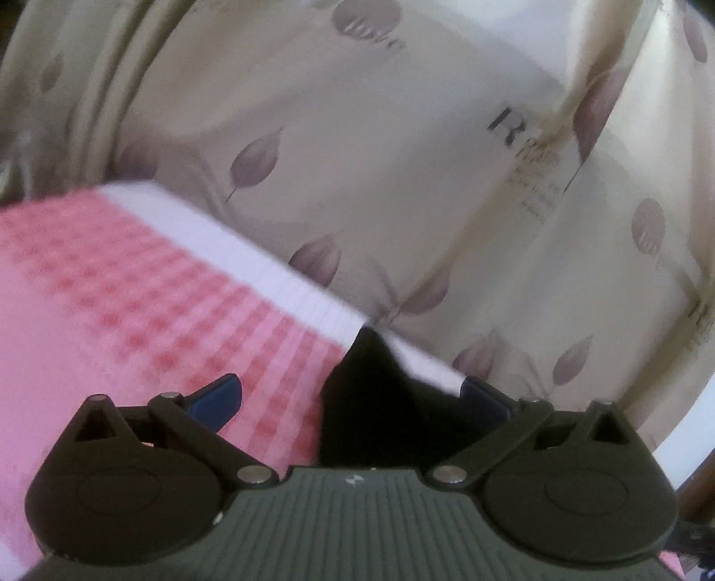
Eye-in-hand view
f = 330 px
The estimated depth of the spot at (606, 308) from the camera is 0.367 meters.
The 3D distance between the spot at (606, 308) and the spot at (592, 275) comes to 0.060 meters.
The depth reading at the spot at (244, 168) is 0.382 meters.
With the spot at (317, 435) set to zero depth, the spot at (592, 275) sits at 0.141 meters.
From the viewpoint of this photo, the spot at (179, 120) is 0.336 meters away.
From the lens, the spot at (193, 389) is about 0.187 meters away.
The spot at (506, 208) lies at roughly 0.337 meters from the camera.
